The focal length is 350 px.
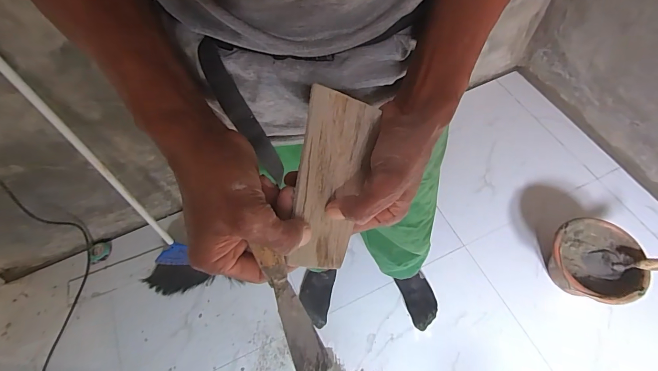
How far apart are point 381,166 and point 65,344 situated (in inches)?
55.39

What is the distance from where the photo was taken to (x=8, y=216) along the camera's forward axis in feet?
3.542

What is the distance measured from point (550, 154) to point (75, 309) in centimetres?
196.6

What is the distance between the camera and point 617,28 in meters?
1.178

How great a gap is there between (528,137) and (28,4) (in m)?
1.696

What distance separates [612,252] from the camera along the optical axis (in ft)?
3.861

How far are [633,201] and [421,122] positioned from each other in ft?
5.278

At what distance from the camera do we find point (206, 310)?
1.224 meters

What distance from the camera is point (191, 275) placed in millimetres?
1290

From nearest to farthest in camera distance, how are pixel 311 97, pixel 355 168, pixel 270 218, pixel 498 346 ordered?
pixel 270 218
pixel 311 97
pixel 355 168
pixel 498 346

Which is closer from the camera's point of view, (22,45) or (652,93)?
(22,45)

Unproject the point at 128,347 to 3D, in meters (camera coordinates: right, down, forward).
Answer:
(-0.669, 0.540, 1.168)

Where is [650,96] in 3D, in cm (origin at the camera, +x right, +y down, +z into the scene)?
(114.3, -31.5, 124.5)

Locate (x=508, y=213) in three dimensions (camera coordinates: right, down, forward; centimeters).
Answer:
(71.0, 11.0, 138.2)

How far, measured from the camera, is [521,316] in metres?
1.228

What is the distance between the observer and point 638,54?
118.4 cm

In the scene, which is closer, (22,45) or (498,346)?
(22,45)

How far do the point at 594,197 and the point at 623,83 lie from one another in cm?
43.9

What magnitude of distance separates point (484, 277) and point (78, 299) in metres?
1.473

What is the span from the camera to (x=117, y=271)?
131.2 cm

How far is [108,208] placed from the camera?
1267 mm

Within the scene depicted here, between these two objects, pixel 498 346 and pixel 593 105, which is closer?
pixel 498 346

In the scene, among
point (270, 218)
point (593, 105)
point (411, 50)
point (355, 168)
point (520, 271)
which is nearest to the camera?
point (270, 218)
